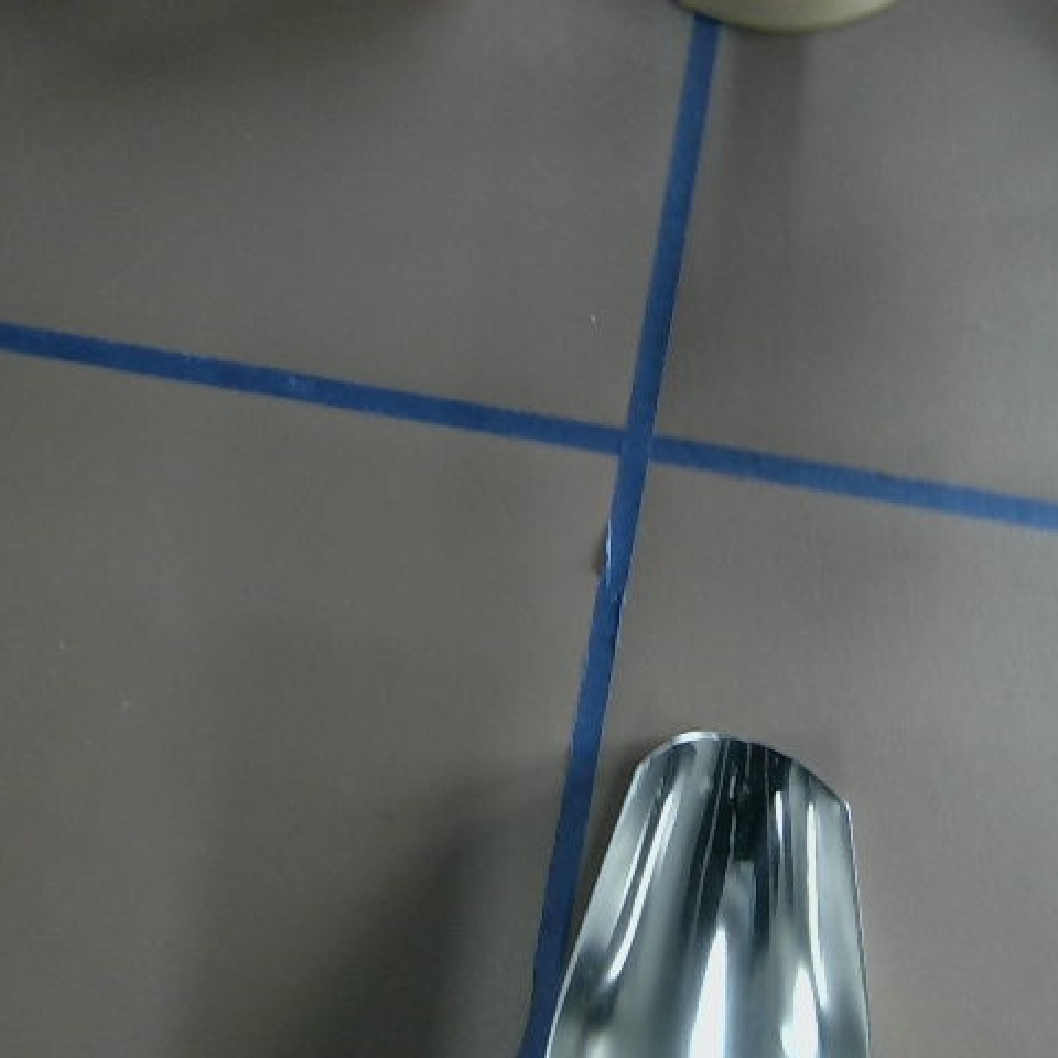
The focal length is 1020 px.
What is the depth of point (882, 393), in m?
0.360
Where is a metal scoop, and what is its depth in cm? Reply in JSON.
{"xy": [717, 948], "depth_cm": 32.4}
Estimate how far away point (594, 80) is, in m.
0.369
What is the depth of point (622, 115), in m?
0.368
